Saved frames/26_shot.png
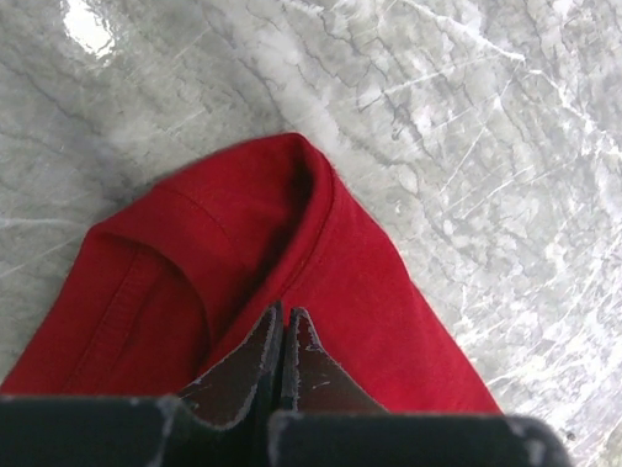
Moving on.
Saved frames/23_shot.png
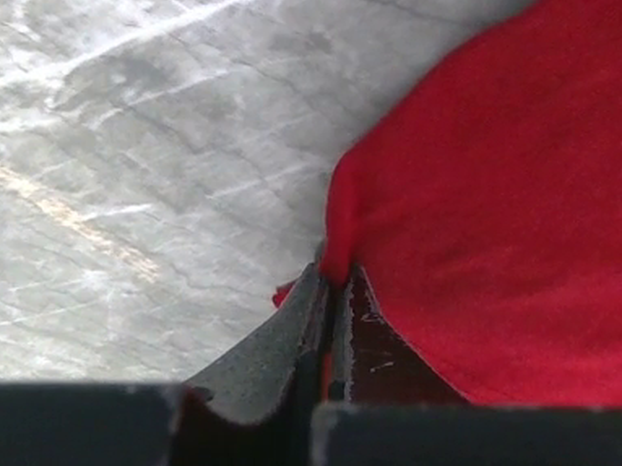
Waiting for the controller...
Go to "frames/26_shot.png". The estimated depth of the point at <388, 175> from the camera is 20 cm.
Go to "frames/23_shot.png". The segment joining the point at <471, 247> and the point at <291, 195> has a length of 4 cm.
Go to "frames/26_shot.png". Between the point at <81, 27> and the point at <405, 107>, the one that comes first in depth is the point at <81, 27>.
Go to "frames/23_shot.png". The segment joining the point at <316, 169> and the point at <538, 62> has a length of 5 cm.
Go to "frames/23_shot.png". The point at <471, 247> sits 14 cm from the camera.
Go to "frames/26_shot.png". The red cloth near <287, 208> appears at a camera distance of 19 cm.
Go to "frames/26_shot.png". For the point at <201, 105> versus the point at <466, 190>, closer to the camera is the point at <201, 105>.
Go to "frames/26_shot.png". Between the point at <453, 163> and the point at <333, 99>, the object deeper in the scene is the point at <453, 163>.
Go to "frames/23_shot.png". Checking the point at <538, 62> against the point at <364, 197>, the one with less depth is the point at <538, 62>.
